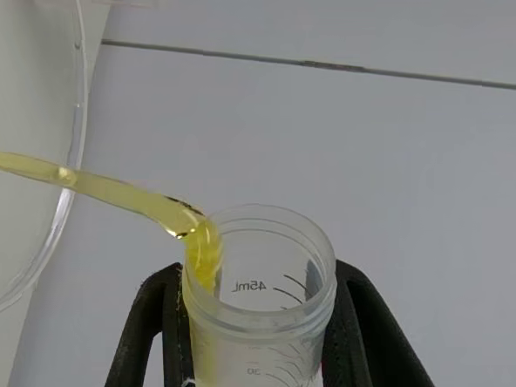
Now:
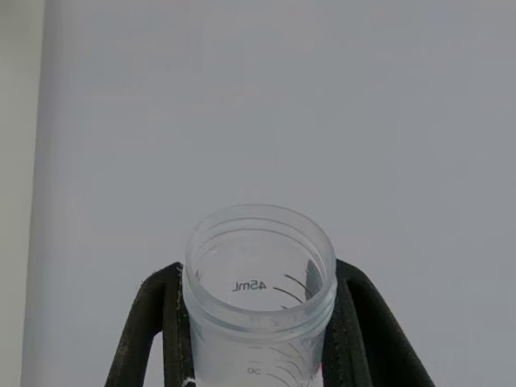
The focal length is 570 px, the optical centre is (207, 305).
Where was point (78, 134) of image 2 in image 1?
[97, 214]
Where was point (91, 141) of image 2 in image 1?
[110, 224]
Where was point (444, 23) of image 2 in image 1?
[469, 182]
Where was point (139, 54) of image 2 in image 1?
[175, 150]
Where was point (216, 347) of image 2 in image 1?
moved
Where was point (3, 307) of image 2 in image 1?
out of view
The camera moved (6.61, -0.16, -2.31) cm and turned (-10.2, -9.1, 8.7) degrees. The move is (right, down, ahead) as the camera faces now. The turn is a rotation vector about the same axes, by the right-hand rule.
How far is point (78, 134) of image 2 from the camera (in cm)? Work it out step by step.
Match in image 1: (97, 214)
Lens distortion: small
With the camera's turn undone = (97, 214) rotated by (10.2, 9.1, -8.7) degrees = (166, 120)
Parallax in x = 166 - 78 = 88 px
Pixels from centre = 166 - 207 = -41 px
Depth = (focal length * move right - pixels from centre * move ahead) / parallax = (570 * 6.61 - (-41) * (-2.31)) / 88 = (3767.7 - 94.71) / 88 = 3672.99 / 88 = 41.7 cm
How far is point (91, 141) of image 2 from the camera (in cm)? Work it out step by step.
Match in image 1: (110, 224)
Lens distortion: small
With the camera's turn undone = (110, 224) rotated by (10.2, 9.1, -8.7) degrees = (180, 128)
Parallax in x = 180 - 91 = 89 px
Pixels from centre = 180 - 207 = -27 px
Depth = (focal length * move right - pixels from centre * move ahead) / parallax = (570 * 6.61 - (-27) * (-2.31)) / 89 = (3767.7 - 62.37) / 89 = 3705.33 / 89 = 41.6 cm
